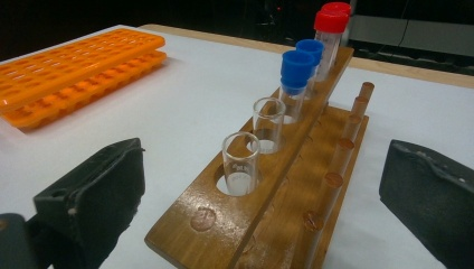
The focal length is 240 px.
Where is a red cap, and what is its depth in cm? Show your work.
Pixel: (331, 20)
Opposite edges: (315, 20), (347, 23)
Span in the image = √((347 − 315)² + (23 − 20)²) = 32 px
Actual span ≈ 2.0 cm
Distance = focal length × actual span / span in the image = 240 × 2.0 / 32 = 15.0 cm
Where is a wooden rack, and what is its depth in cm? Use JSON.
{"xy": [218, 231], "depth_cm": 9.4}
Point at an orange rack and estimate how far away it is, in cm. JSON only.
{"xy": [59, 79], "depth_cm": 29.7}
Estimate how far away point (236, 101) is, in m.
0.33
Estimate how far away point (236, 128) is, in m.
0.28
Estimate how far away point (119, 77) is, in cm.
35.9
